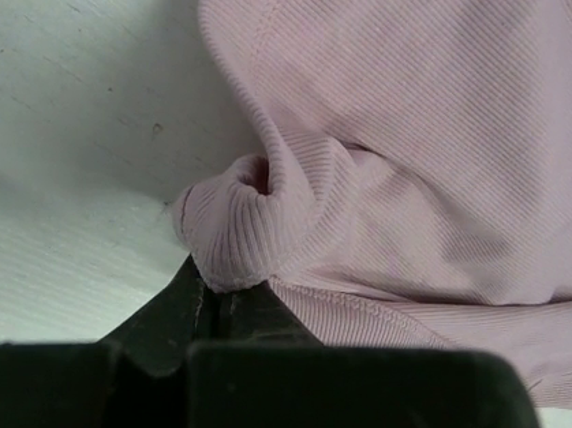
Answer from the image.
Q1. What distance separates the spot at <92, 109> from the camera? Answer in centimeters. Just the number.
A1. 13.7

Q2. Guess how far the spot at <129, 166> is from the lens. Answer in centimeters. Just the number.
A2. 15.0

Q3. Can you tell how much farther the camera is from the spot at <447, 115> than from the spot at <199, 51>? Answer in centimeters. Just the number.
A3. 3.6

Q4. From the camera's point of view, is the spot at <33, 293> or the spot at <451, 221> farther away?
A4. spot at <451, 221>

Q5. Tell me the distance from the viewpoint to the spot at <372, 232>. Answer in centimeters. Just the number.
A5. 19.2

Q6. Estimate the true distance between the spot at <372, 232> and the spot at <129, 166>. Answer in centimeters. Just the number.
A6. 8.8

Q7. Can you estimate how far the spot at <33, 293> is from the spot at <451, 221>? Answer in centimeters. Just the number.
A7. 14.6

